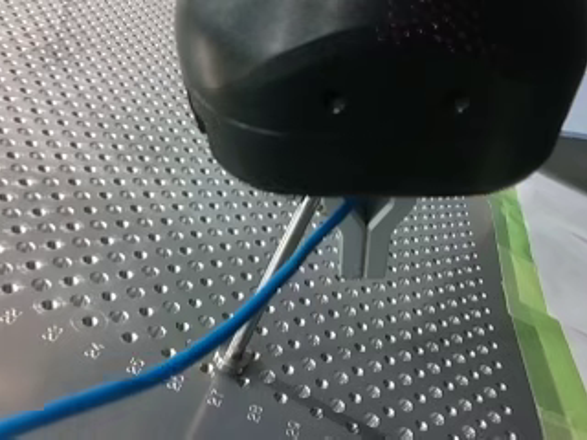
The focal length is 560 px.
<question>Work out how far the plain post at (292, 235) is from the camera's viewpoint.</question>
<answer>238 mm</answer>
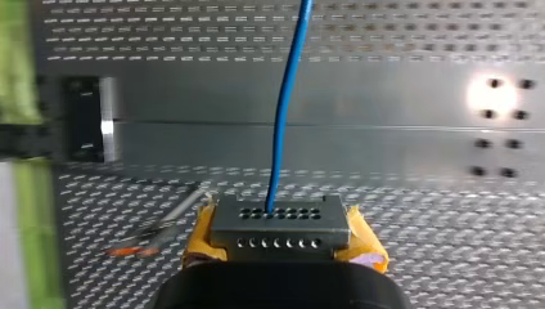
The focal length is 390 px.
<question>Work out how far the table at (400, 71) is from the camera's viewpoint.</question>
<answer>397 mm</answer>
